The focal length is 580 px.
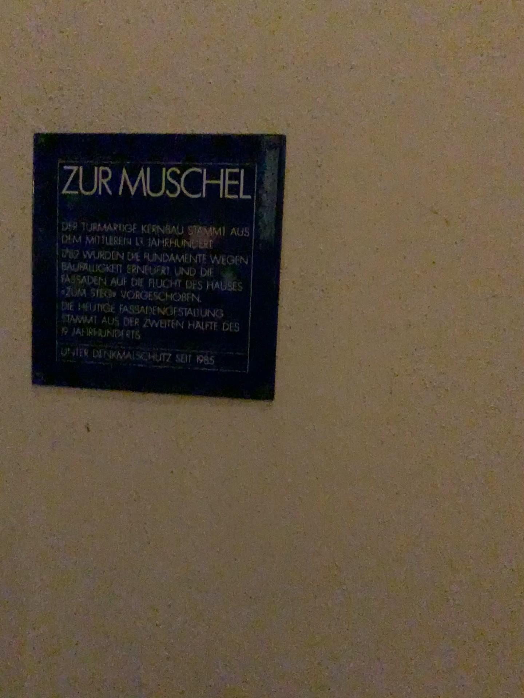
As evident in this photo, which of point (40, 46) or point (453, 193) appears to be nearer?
point (453, 193)

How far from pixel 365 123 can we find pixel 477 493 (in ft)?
1.31

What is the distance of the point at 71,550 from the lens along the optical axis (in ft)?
2.23

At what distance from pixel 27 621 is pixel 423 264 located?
0.61m

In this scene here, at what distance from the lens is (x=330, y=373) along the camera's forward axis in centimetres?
62

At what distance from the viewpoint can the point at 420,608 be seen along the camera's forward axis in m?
0.62

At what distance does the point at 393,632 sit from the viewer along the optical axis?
628 millimetres

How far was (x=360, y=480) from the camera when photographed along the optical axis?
622 mm

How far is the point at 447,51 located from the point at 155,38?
30cm

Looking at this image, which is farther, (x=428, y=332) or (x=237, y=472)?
(x=237, y=472)

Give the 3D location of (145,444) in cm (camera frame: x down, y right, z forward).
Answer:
(12, -13, 66)

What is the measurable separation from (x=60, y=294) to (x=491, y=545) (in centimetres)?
54

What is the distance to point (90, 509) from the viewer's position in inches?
26.4

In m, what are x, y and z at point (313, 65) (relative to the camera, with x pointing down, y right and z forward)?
(-0.28, 0.05, 0.59)

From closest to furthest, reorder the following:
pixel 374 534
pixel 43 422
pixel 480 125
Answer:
pixel 480 125, pixel 374 534, pixel 43 422

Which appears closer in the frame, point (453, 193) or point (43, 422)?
point (453, 193)

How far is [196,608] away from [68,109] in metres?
0.58

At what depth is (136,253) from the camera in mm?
636

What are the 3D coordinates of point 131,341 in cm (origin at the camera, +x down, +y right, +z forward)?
(0, -14, 64)

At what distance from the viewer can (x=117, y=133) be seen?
63 centimetres

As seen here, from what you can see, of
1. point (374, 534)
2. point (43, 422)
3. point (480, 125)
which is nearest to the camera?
point (480, 125)

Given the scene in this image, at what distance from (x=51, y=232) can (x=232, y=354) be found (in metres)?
0.24

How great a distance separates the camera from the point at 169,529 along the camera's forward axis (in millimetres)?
657
